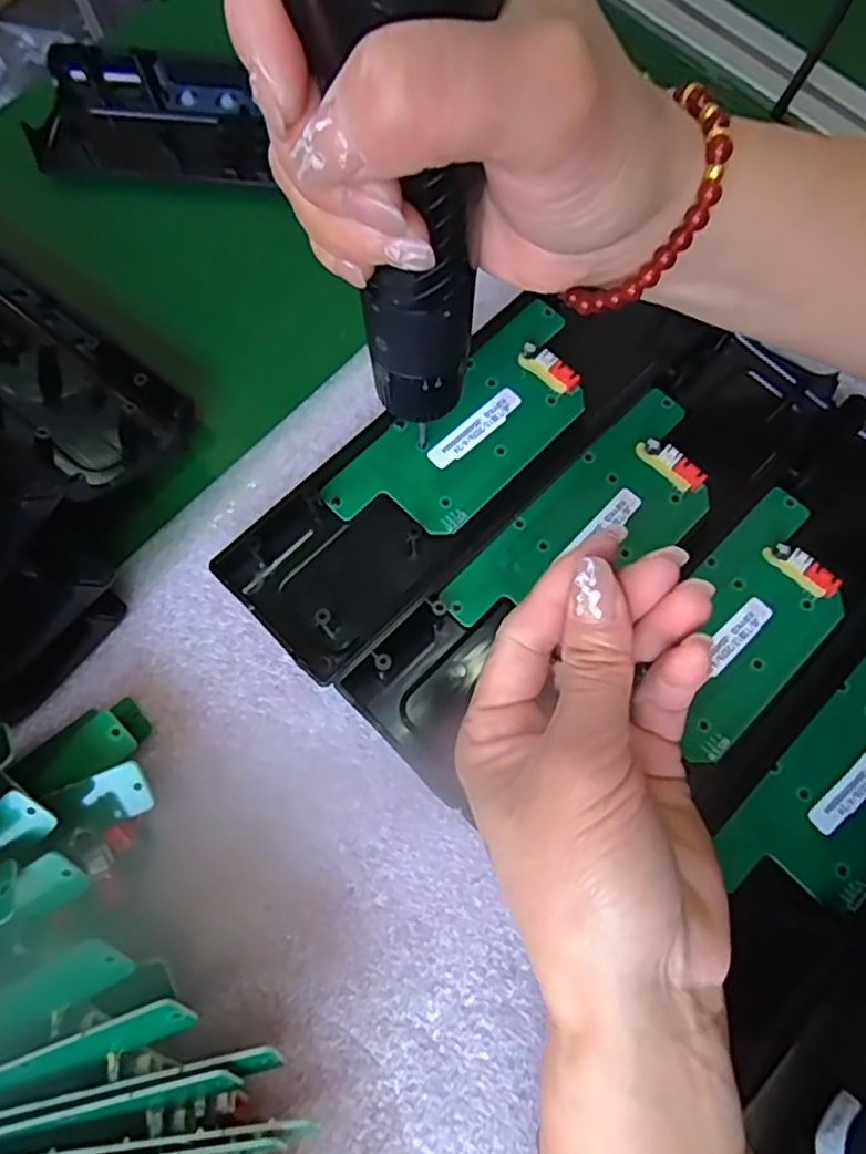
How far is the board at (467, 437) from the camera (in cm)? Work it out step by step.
Endpoints: (337, 517), (563, 317)
Physical span ≈ 13.3 cm
Span in pixels = √((563 − 337)² + (517 − 317)²) = 302 px
Focal length ≈ 680 px
Distance = focal length × physical span ÷ span in pixels = 680 × 13.3 ÷ 302 = 29.9 cm
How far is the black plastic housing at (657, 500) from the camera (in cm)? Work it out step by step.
Endpoints: (442, 800), (860, 405)
Physical span ≈ 23.7 cm
Span in pixels = √((860 − 442)² + (800 − 405)²) = 575 px
Distance = focal length × physical span ÷ span in pixels = 680 × 23.7 ÷ 575 = 28.0 cm
